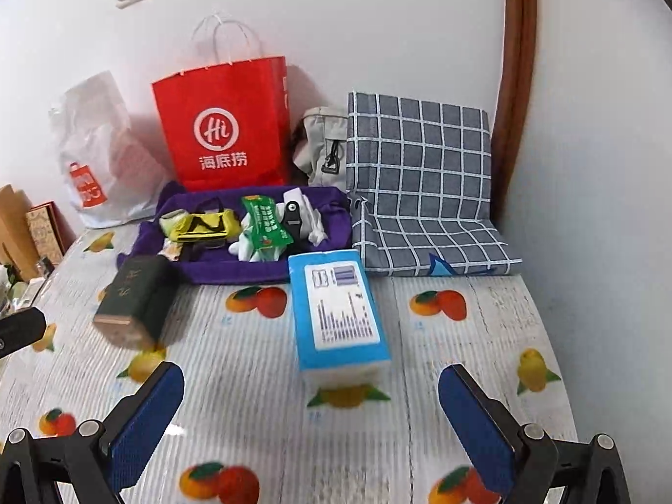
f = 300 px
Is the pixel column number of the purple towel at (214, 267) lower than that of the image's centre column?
yes
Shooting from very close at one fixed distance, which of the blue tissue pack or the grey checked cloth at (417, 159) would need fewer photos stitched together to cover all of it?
the blue tissue pack
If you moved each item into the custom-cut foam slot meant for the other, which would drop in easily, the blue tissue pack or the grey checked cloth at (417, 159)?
the blue tissue pack
